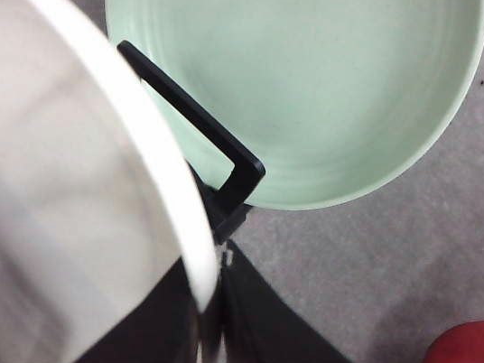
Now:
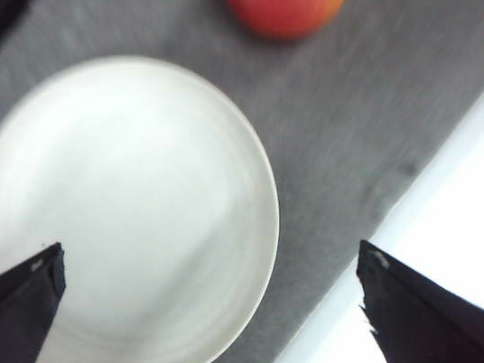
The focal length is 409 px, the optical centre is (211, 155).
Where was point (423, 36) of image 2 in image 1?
out of view
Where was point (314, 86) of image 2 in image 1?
out of view
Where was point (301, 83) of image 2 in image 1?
out of view
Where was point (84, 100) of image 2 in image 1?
out of view
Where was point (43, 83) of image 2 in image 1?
out of view
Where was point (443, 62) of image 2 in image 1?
out of view
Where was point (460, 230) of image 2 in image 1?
out of view
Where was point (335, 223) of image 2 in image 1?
out of view
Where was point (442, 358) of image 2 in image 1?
on the gripper
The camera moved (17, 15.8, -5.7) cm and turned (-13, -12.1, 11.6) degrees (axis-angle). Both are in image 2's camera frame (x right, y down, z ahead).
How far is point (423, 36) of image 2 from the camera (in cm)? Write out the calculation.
Same point in image 1: out of view, so can't triangulate
Depth ≈ 27.1 cm
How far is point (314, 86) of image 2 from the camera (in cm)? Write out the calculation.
Same point in image 1: out of view, so can't triangulate
Depth ≈ 27.8 cm
